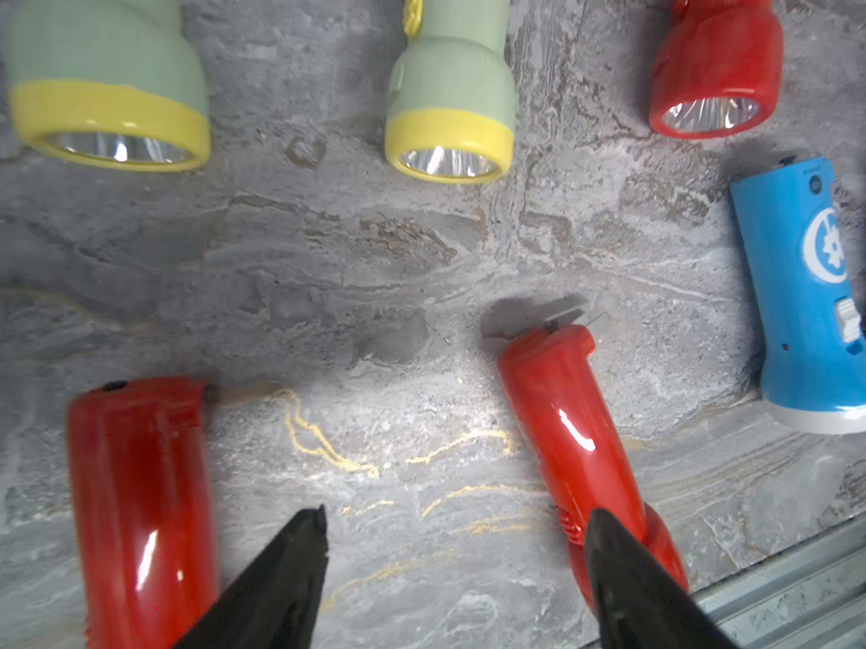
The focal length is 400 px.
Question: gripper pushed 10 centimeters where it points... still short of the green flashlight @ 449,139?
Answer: no

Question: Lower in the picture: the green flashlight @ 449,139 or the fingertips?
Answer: the fingertips

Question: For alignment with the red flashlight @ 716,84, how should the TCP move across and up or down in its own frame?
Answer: right by 9.9 centimeters, then up by 9.0 centimeters

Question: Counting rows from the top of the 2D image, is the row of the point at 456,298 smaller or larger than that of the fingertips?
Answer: smaller

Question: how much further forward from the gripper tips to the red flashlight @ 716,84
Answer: approx. 10.9 centimeters

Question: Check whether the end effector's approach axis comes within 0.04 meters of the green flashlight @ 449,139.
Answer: no

